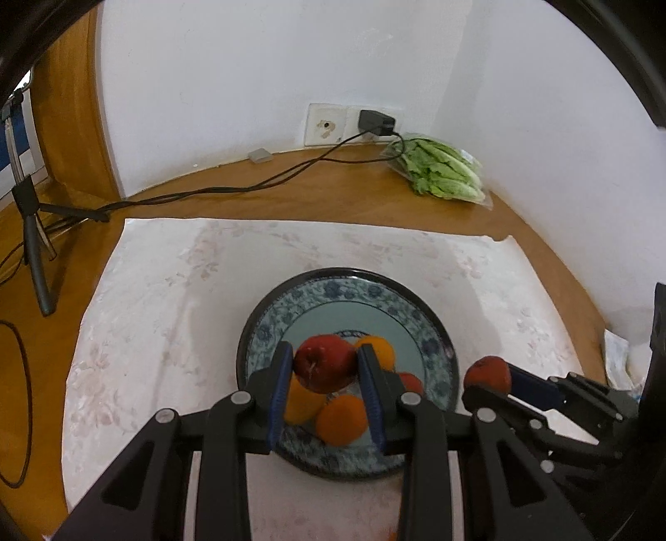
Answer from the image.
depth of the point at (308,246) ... 27 centimetres
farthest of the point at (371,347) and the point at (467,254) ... the point at (467,254)
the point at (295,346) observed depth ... 19 centimetres
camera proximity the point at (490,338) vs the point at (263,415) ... the point at (263,415)
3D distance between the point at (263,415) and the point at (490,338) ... 26 centimetres
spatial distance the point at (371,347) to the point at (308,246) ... 18 centimetres
